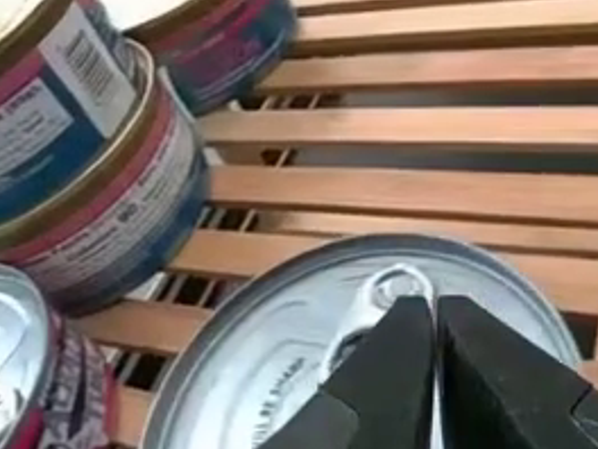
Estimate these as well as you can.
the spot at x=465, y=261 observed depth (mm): 150
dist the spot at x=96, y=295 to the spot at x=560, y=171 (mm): 136
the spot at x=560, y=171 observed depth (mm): 198
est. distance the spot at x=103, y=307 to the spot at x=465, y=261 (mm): 116
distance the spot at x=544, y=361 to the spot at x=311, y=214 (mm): 141
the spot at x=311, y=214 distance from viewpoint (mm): 217
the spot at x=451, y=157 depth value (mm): 217
